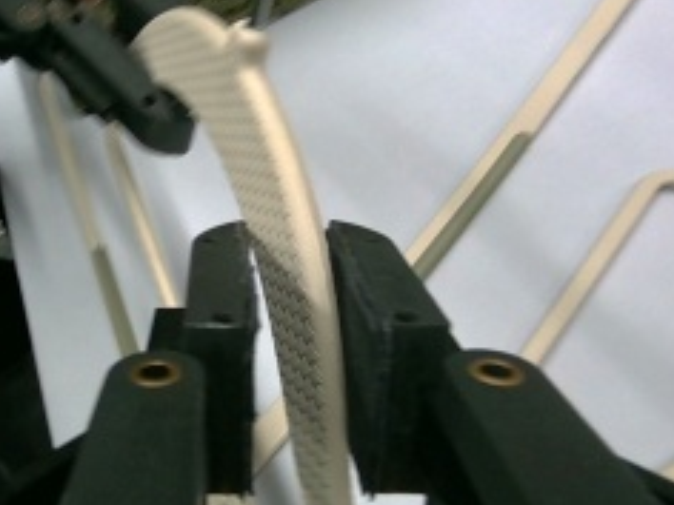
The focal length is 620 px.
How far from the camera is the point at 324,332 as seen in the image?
0.094 metres

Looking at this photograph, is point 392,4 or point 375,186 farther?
point 392,4

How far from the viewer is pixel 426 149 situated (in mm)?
278

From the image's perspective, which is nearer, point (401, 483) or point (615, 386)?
point (401, 483)

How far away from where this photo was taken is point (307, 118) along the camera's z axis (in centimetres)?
30.8

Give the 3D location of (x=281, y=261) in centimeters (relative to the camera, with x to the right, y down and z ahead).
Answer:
(-0.9, 0.1, 9.8)

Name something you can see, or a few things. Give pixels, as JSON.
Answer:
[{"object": "hanger", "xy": [258, 152]}]

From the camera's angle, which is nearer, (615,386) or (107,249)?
(615,386)

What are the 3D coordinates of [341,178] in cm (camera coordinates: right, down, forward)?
(0.1, -3.3, 27.7)

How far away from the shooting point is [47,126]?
13.83 inches

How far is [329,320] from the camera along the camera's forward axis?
0.307 ft

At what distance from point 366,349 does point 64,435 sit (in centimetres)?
18.0

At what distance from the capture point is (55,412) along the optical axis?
8.91 inches

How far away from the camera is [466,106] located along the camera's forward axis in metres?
0.291

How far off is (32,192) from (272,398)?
0.632 ft

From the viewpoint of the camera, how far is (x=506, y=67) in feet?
0.997

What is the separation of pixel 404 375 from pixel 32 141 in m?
0.335

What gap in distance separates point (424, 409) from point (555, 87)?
240mm
